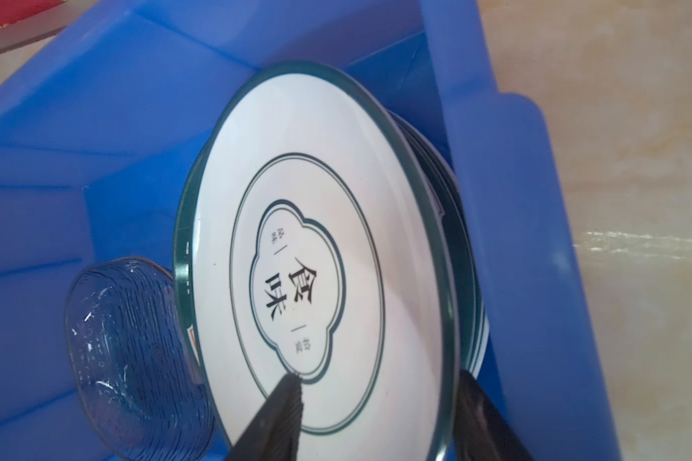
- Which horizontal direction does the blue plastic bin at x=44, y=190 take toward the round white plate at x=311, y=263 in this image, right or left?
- right
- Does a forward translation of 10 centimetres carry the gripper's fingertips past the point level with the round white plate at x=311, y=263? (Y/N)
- Y
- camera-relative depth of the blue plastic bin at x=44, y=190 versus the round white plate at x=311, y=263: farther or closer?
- farther
